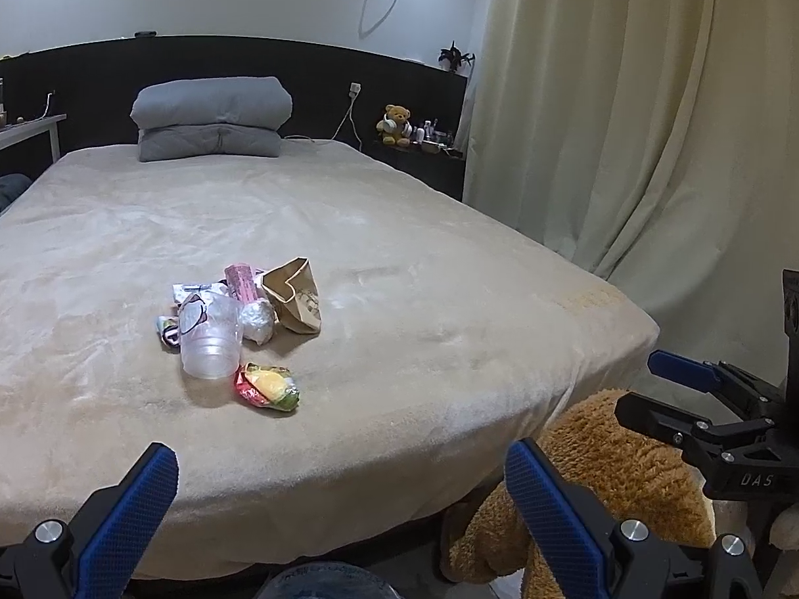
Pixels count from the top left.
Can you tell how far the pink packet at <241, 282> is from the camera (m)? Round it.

approximately 0.50 m

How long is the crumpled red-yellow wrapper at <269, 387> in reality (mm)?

approximately 70 mm

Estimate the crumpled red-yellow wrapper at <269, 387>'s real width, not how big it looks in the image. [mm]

approximately 45 mm

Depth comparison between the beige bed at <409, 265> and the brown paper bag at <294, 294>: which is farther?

the beige bed

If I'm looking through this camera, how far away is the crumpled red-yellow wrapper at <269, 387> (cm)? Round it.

approximately 41 cm

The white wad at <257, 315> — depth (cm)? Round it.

approximately 46 cm

